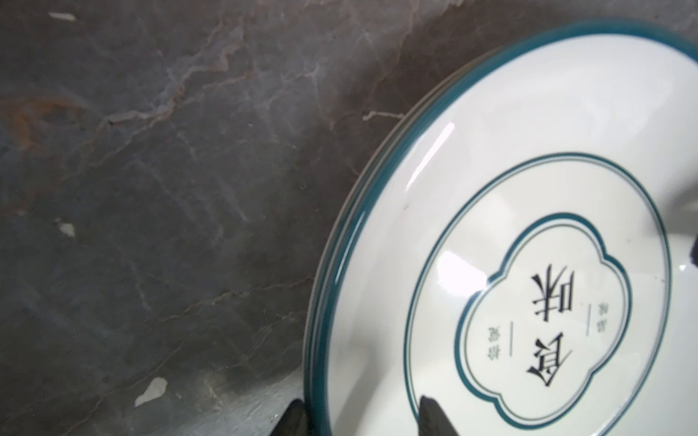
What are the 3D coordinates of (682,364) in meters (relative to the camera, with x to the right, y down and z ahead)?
(0.150, 0.062, 0.133)

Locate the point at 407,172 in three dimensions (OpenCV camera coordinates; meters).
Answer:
(0.017, -0.012, 0.091)

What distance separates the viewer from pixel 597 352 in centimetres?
12.8

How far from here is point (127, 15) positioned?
3.62 inches

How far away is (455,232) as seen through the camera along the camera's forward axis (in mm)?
104

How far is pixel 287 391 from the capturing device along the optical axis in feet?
0.385

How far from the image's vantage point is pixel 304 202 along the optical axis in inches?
4.31

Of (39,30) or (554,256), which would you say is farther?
(554,256)

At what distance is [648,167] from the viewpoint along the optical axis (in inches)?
4.59

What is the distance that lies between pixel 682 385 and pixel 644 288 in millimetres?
49

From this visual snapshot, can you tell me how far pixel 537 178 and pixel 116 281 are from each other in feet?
0.462

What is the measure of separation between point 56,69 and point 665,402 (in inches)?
9.98

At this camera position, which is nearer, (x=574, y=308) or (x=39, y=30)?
(x=39, y=30)

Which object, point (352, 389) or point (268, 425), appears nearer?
point (352, 389)

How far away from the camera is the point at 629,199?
0.119m

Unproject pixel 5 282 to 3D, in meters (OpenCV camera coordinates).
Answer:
(-0.096, 0.017, 0.093)

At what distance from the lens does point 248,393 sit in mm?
114

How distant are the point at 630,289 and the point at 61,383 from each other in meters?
0.210

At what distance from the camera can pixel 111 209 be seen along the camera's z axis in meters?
0.097

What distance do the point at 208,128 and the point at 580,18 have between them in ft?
0.481

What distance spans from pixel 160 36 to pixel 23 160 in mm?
48
